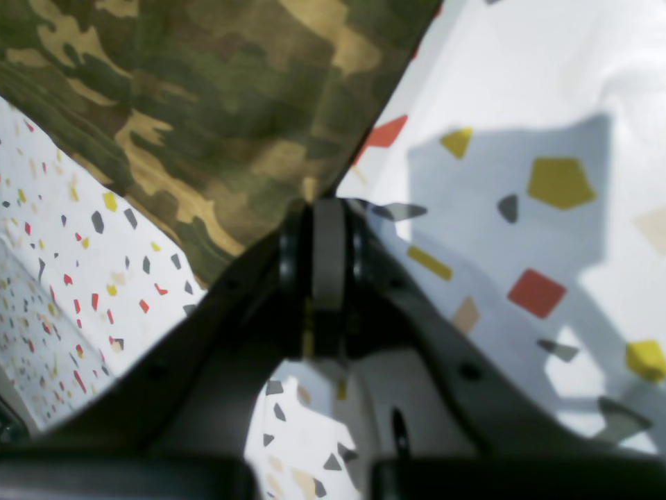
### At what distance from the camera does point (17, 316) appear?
about 365mm

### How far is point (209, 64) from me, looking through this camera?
about 134mm

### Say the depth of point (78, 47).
about 185mm

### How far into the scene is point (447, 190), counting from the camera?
about 103mm

